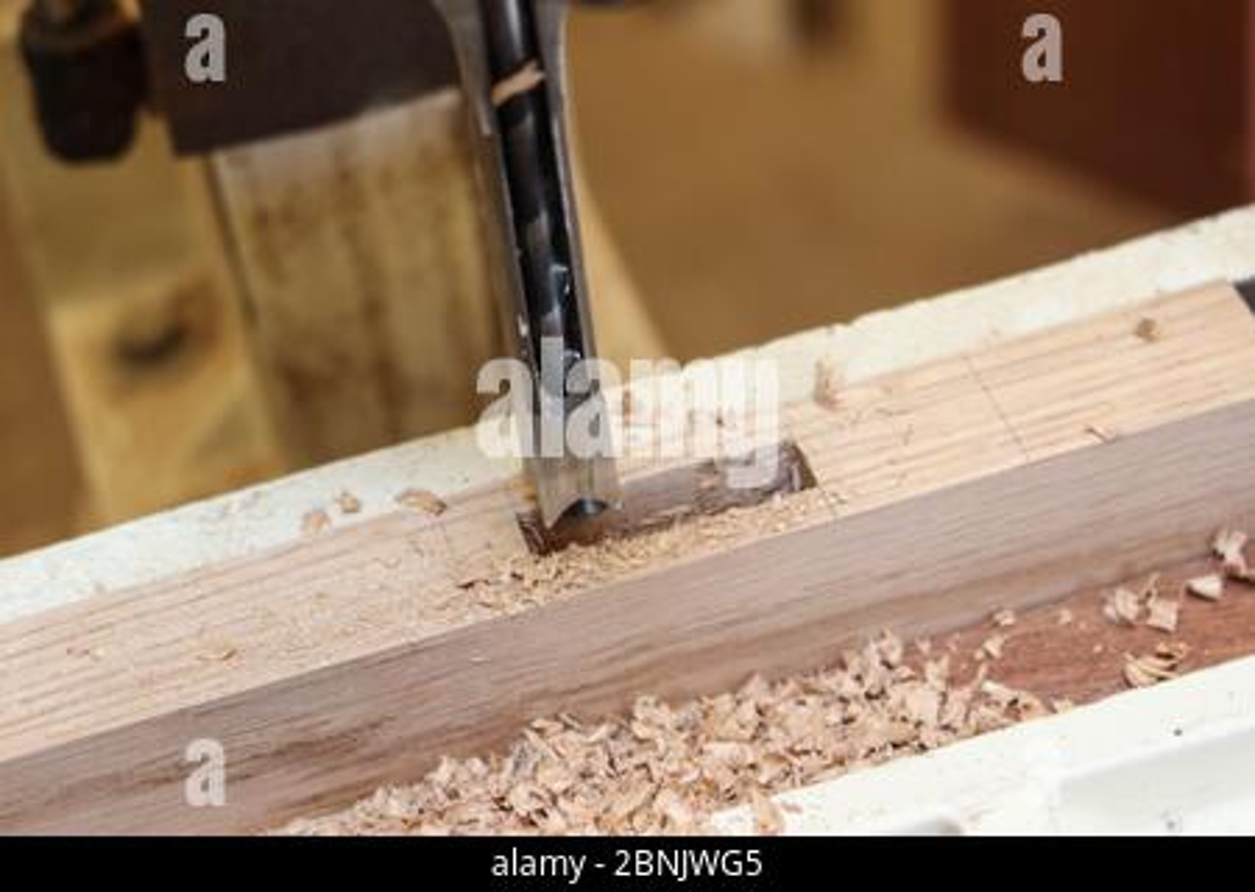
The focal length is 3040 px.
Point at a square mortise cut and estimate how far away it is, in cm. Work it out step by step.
Pixel: (681, 497)
Edge pixels: (525, 539), (807, 464)
Span in pixels = √((807 − 525)² + (539 − 464)²) = 292 px
True span ≈ 5.2 cm
Distance = focal length × true span / span in pixels = 3040 × 5.2 / 292 = 54.1 cm
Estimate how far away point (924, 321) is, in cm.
56.6
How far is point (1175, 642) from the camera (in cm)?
53.7
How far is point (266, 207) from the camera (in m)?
0.62
